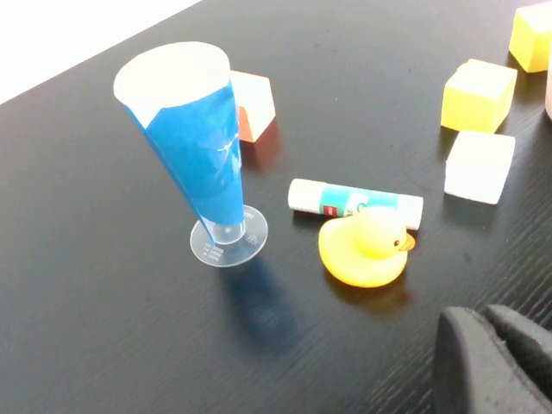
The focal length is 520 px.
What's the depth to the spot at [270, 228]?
348 millimetres
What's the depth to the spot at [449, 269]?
303 millimetres
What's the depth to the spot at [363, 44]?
487 millimetres
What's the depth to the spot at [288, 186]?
373 millimetres
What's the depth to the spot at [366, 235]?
285 millimetres
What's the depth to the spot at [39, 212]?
398 millimetres
